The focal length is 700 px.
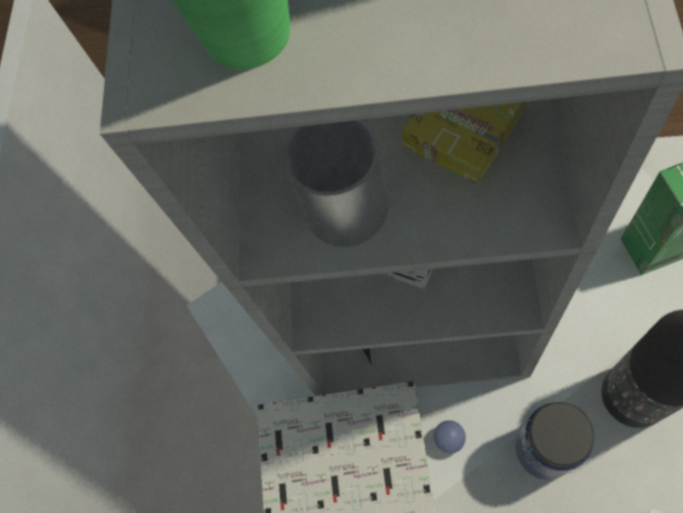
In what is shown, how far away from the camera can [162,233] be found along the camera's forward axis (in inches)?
43.88

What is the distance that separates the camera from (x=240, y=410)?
149.9 centimetres

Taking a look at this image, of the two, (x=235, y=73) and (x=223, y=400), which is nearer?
(x=235, y=73)

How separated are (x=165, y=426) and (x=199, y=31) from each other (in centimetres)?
84.8

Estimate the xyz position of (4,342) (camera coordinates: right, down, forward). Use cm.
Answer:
(-32.4, 8.3, 69.0)

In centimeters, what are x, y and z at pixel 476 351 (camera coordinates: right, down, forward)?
(18.6, 13.1, 95.8)

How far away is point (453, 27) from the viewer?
0.361 meters

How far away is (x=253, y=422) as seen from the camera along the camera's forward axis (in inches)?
63.07

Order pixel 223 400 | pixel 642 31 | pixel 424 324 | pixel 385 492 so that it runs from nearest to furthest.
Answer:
pixel 642 31, pixel 424 324, pixel 385 492, pixel 223 400

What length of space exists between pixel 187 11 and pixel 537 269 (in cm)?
51.6

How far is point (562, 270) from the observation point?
61.4 centimetres

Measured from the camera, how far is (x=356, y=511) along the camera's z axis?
33.35 inches

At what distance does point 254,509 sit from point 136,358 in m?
0.717

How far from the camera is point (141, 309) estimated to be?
3.340ft

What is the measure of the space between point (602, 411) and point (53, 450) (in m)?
0.673

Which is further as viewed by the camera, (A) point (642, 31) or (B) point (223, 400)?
(B) point (223, 400)

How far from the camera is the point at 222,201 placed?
536 millimetres
